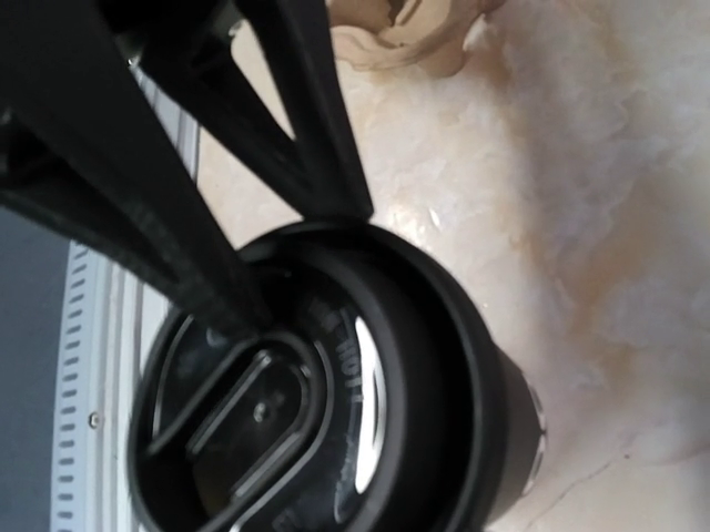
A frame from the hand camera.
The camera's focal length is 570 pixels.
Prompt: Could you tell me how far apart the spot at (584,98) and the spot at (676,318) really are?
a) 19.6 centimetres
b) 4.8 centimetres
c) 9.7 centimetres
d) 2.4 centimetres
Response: c

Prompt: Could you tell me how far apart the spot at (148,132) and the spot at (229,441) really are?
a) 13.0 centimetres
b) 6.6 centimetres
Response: b

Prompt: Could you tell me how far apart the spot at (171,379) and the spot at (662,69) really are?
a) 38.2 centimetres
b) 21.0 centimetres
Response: b

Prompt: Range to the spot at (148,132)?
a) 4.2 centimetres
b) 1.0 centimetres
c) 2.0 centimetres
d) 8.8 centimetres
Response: d

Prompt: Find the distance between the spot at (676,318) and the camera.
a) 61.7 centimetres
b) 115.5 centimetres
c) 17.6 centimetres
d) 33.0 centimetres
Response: c

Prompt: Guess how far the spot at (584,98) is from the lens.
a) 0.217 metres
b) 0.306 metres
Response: a

